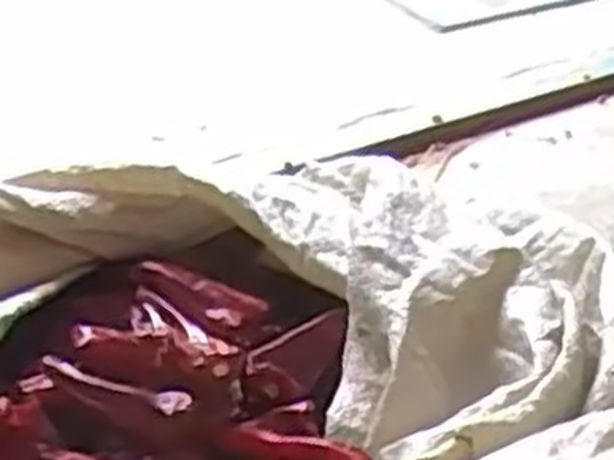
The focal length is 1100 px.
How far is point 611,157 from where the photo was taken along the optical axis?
5.050ft

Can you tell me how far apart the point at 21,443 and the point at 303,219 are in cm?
23.1

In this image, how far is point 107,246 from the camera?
0.716m

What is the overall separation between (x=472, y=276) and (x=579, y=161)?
0.913 m

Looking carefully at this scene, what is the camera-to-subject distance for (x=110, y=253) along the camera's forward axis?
71.9cm

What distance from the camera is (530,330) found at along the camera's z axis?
2.154 ft

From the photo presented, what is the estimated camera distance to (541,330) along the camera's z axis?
65.7 cm

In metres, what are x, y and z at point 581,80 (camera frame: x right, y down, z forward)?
(0.431, -0.236, 1.694)

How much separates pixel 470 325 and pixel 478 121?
37.33 inches

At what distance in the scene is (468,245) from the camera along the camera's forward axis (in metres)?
0.712

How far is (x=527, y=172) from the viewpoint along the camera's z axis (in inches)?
60.65

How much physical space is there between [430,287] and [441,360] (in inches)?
1.83

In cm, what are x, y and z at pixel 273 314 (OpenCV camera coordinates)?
(-2.0, 5.3, 69.3)

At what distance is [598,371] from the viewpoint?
65.8 centimetres

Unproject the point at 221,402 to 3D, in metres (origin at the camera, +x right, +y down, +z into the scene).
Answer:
(-0.048, 0.098, 0.629)

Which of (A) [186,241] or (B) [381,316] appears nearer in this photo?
(B) [381,316]

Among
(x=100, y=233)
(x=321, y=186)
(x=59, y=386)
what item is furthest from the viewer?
(x=321, y=186)

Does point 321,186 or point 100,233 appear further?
point 321,186

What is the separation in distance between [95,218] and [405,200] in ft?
0.662

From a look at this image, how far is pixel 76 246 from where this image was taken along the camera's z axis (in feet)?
2.322

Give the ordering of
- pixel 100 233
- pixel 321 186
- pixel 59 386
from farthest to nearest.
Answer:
pixel 321 186 > pixel 100 233 > pixel 59 386

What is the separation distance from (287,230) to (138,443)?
0.578 feet

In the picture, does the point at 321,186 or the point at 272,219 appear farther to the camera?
the point at 321,186
